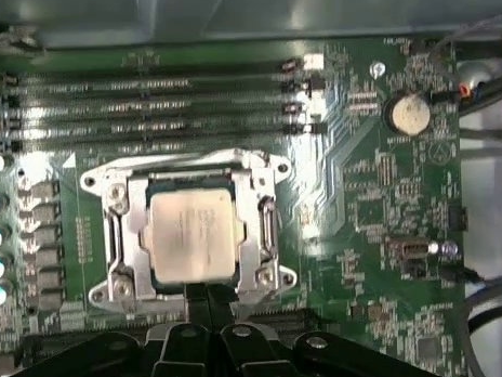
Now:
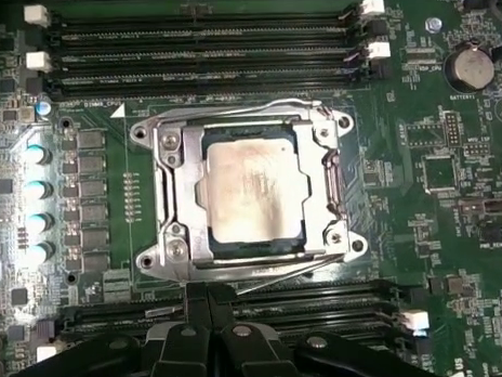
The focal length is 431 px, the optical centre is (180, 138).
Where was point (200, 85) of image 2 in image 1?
[146, 135]
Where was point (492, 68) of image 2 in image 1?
[428, 114]
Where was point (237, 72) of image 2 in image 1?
[182, 121]
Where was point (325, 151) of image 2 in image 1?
[261, 197]
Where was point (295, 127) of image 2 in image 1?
[234, 176]
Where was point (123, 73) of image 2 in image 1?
[73, 125]
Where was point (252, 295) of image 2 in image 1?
hidden
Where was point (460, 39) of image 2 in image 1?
[402, 83]
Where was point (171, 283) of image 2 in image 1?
[119, 314]
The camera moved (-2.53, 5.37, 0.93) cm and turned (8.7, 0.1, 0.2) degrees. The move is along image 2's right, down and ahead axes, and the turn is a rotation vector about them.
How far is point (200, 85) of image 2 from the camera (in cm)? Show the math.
Same point in image 1: (146, 135)
Lens distortion: small
Without the rotation = (146, 135) rotated by (-8.7, -0.1, -0.2) degrees = (145, 201)
Shift in y = 201 - 85 = 116 px
Pixels from centre = 201 - 138 = 63 px
Depth = (focal length * move down - pixels from centre * move ahead) / shift = (431 * 5.37 - 63 * 0.93) / 116 = (2314.47 - 58.59) / 116 = 2255.88 / 116 = 19.4 cm
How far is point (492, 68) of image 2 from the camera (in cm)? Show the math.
Same point in image 1: (428, 114)
Lens distortion: too large to triangulate
Depth ≈ 20.3 cm
